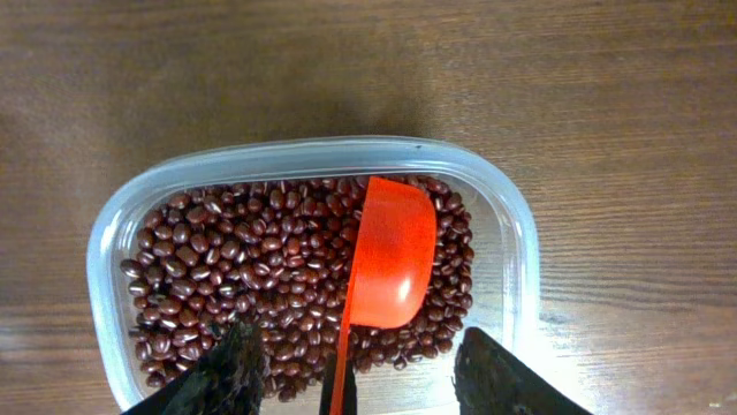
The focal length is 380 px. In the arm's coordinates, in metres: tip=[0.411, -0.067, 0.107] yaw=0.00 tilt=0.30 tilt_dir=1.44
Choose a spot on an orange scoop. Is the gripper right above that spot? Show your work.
Orange scoop: pixel (395, 246)
Going straight down, the gripper lands at: (360, 286)
Offset right in the image ≈ 0.012 m
Offset up in the image ≈ 0.015 m
Image right, in the arm's axes = (cos(yaw), sin(yaw)) = (cos(0.00), sin(0.00)) = (1.000, 0.000)
Image up, in the arm's axes = (-sin(yaw), cos(yaw)) = (0.000, 1.000)
Move = offset right · image right + offset up · image up = 0.012 · (1.000, 0.000) + 0.015 · (0.000, 1.000) = (0.012, 0.015) m
Target = tip + move = (0.411, -0.067) + (0.012, 0.015) = (0.423, -0.052) m
Distance to move = √(0.012² + 0.015²) = 0.019 m
Lined up (within 0.02 m)? 0.019 < 0.02, so yes
